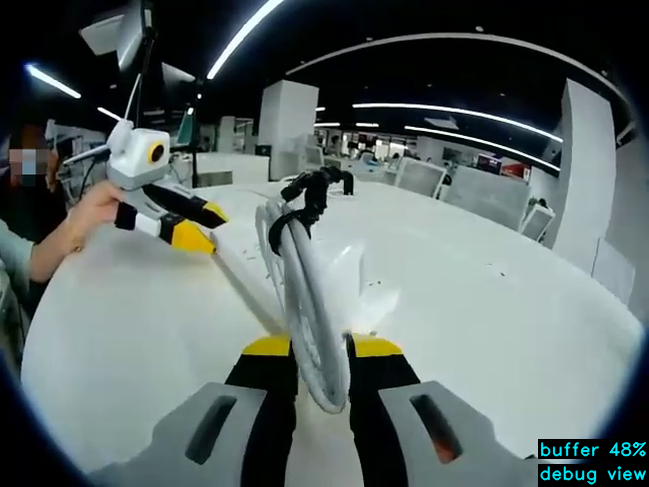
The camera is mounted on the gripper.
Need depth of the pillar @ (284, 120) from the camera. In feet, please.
13.3 feet.

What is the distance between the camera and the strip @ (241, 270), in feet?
0.7 feet.

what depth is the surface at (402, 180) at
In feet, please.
5.4 feet.

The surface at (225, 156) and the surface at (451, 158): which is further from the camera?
The surface at (451, 158).

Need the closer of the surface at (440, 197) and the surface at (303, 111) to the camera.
The surface at (440, 197).

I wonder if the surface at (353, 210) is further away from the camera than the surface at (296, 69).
No.

